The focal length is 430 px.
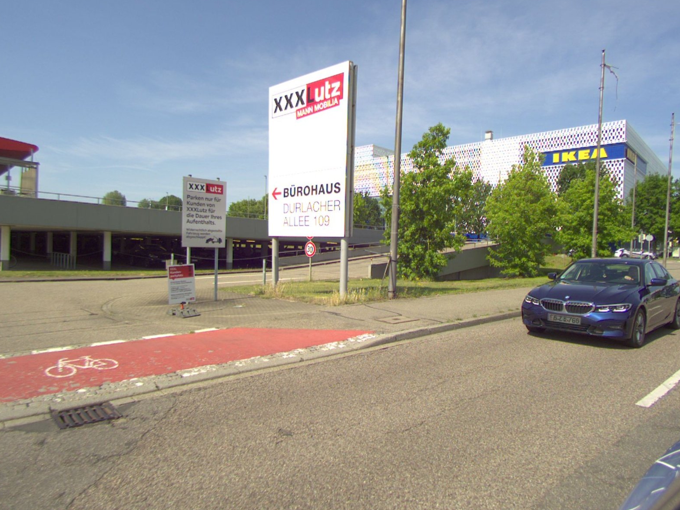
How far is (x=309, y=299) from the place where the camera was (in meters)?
11.0

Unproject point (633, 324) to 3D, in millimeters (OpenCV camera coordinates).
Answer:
(4645, 1051, 7030)

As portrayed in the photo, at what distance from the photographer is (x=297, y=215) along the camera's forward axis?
11908 millimetres

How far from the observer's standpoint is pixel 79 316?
29.8 ft

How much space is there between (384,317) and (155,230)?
19097 mm

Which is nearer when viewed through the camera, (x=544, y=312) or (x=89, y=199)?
(x=544, y=312)

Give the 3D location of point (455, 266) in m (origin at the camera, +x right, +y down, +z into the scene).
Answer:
(6.99, 0.67, 26.45)

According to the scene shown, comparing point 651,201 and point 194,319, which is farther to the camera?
point 651,201

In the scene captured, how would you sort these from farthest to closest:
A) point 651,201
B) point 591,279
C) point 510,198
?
1. point 651,201
2. point 510,198
3. point 591,279

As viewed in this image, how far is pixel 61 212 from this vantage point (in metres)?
20.7

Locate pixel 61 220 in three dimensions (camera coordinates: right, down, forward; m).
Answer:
(-13.72, -1.61, 20.75)

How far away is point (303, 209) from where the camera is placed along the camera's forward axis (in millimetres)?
11755

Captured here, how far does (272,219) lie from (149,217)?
14.2 meters

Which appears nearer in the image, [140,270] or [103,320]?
[103,320]

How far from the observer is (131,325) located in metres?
8.23

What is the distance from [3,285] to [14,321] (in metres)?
9.55

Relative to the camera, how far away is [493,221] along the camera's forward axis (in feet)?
87.0

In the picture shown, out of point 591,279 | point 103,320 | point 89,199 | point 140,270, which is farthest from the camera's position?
point 140,270

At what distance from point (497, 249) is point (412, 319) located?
77.8ft

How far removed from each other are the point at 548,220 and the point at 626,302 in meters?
20.8

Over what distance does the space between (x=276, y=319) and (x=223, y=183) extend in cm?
437

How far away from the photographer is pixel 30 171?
21.5 meters

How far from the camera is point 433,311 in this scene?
992cm
